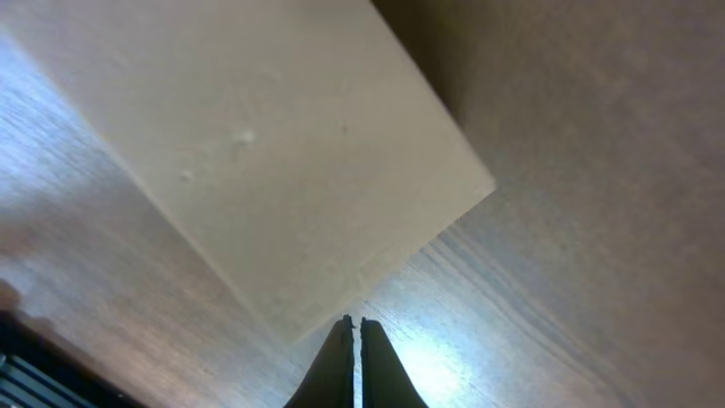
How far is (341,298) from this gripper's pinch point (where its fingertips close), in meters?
0.101

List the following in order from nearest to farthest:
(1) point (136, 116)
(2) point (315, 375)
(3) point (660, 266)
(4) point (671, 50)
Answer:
(2) point (315, 375) → (1) point (136, 116) → (4) point (671, 50) → (3) point (660, 266)

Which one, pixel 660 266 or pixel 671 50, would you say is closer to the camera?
pixel 671 50

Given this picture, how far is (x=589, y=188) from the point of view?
0.932ft

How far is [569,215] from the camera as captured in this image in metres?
0.291

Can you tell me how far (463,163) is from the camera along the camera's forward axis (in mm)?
186

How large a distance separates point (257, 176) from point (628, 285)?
30.9cm

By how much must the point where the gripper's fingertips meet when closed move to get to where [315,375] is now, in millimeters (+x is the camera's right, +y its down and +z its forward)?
(-7, -4, -31)

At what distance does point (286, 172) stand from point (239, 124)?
1.26 inches

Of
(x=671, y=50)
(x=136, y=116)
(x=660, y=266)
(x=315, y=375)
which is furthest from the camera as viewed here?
(x=660, y=266)

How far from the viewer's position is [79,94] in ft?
0.552

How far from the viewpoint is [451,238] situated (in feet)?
0.994

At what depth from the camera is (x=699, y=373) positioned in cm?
31.7

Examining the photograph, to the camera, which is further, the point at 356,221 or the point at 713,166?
the point at 713,166

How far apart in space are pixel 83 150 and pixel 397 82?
282 mm

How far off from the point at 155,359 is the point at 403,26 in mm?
377

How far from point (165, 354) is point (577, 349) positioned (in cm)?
38.2

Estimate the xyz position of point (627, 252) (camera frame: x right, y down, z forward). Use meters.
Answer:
(0.217, 0.040, 0.295)

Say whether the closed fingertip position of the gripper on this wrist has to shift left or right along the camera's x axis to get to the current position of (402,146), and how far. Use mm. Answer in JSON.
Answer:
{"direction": "right", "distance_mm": 22}

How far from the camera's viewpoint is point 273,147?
0.590 ft

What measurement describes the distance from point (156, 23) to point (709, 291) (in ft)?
1.413

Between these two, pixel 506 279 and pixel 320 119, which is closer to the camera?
pixel 320 119

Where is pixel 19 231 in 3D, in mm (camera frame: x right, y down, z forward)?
(-309, 27, 332)

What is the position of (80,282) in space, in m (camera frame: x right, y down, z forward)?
(-0.261, 0.075, 0.341)

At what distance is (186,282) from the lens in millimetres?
333

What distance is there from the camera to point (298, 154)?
0.597ft

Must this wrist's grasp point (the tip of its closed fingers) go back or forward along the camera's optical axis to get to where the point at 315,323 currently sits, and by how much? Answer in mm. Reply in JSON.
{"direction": "forward", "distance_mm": 97}
